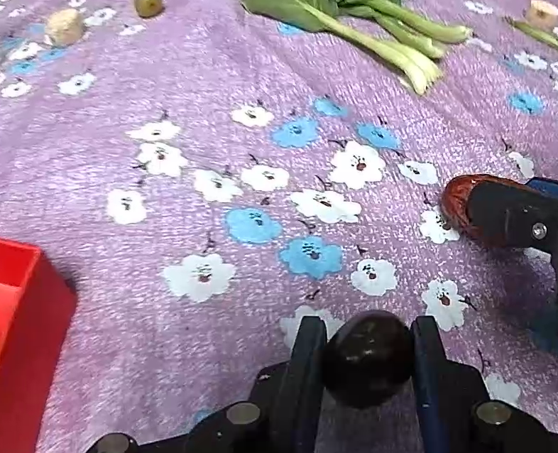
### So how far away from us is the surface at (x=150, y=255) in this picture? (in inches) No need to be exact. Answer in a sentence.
Seen from the camera, the surface at (x=150, y=255) lies at a depth of 7 in.

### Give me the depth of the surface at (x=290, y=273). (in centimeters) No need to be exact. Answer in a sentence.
The camera sees the surface at (x=290, y=273) at a depth of 16 cm.

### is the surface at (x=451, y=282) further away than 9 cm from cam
yes

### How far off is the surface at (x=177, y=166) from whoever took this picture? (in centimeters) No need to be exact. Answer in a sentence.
In this image, the depth of the surface at (x=177, y=166) is roughly 20 cm.

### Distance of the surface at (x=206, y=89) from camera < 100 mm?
no

